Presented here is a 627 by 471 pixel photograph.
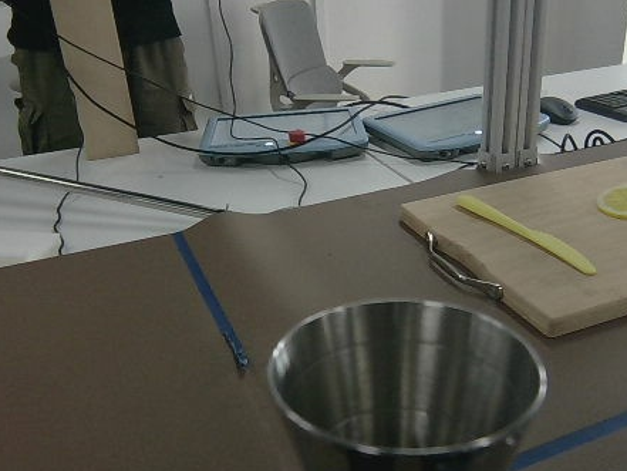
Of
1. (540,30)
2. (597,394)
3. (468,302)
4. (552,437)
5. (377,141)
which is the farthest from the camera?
(377,141)

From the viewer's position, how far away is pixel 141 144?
1.27m

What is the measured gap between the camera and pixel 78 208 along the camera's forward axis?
1016 millimetres

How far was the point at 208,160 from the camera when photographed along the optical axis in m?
1.16

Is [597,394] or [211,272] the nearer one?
[597,394]

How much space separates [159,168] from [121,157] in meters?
0.11

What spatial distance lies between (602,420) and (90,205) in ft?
2.71

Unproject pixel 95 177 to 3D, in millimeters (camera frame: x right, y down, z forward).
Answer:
(-366, -99, 1133)

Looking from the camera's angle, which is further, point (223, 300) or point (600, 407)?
point (223, 300)

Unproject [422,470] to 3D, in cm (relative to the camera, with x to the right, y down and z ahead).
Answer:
(2.6, 5.6, 15.6)

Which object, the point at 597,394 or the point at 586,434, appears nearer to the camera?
the point at 586,434

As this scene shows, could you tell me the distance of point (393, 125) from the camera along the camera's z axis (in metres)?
1.22

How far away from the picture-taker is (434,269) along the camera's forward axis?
0.58 meters

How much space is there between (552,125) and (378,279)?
2.770ft

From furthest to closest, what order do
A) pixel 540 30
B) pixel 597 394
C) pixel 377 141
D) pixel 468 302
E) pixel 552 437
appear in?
pixel 377 141, pixel 540 30, pixel 468 302, pixel 597 394, pixel 552 437

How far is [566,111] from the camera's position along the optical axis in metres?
1.28

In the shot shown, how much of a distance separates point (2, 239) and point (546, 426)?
74.4 cm

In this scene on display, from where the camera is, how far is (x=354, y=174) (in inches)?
42.78

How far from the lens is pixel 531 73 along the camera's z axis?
72.3cm

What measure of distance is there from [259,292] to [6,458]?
22.6 centimetres

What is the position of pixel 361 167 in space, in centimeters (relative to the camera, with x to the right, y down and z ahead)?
(8.2, -11.5, 111.1)

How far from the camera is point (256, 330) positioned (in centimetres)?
51.3
